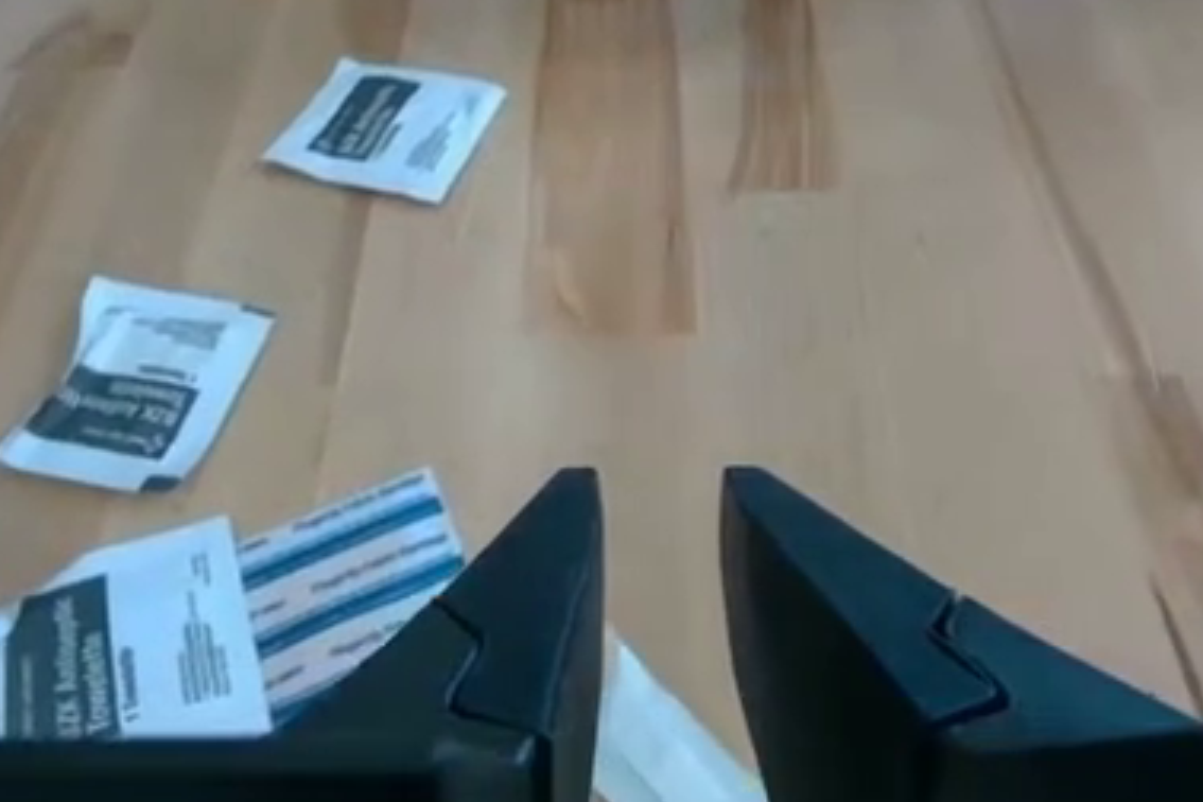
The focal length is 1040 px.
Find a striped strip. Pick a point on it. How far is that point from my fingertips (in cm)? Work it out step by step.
Where the fingertips would meet: pixel (685, 522), depth ≈ 10.9 cm
Striped strip: pixel (345, 561), depth ≈ 21.7 cm
Ahead = object depth - fingertip depth = 21.7 - 10.9 = 10.8 cm
Right of the fingertips ≈ -6.1 cm
Down from the fingertips ≈ 2.7 cm
Straight-line distance = √(ahead² + right² + down²) = √(10.8² + (-6.1)² + 2.7²) = 12.7 cm
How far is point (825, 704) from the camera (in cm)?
7.7
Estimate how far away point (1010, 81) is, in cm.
30.4
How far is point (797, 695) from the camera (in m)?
0.08
